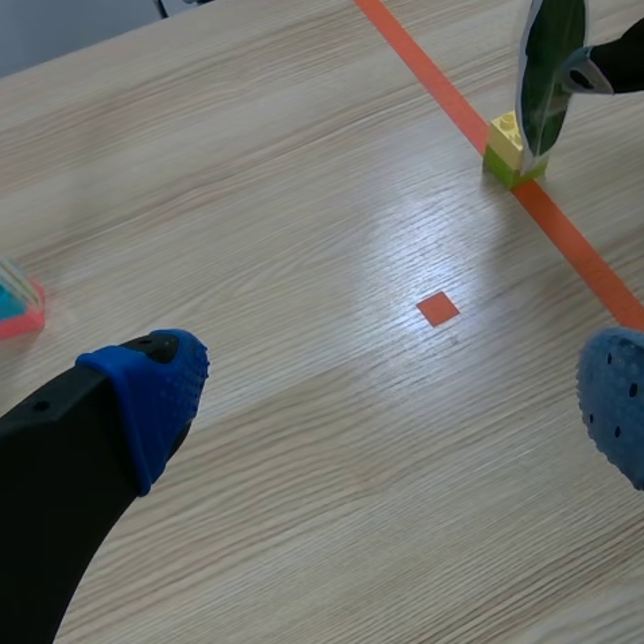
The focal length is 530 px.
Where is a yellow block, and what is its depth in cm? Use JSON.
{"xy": [505, 142], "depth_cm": 34.8}
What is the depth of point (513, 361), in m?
0.316
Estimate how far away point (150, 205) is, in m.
0.392
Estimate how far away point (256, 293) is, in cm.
35.2
